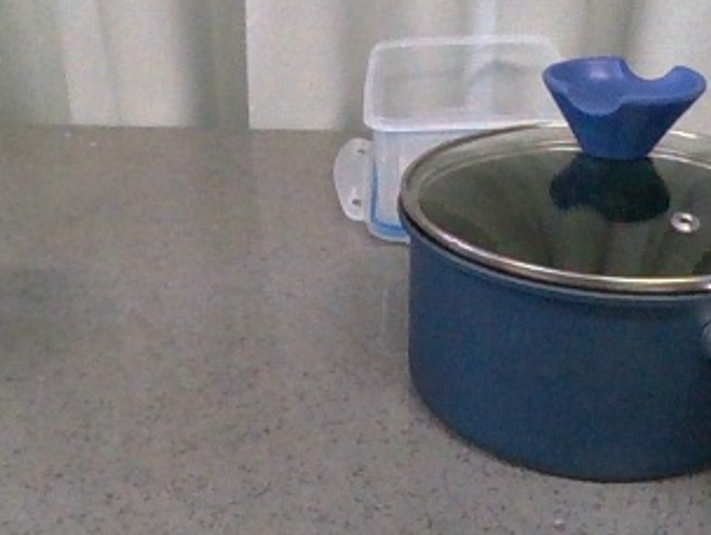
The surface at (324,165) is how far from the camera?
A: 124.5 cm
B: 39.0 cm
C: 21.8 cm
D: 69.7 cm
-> D
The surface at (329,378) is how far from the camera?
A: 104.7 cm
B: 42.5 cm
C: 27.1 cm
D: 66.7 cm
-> B
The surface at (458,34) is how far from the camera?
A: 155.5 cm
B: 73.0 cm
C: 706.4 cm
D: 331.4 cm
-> B
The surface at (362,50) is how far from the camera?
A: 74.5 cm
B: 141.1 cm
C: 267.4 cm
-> A
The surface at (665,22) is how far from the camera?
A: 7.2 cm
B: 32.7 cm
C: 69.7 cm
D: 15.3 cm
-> C
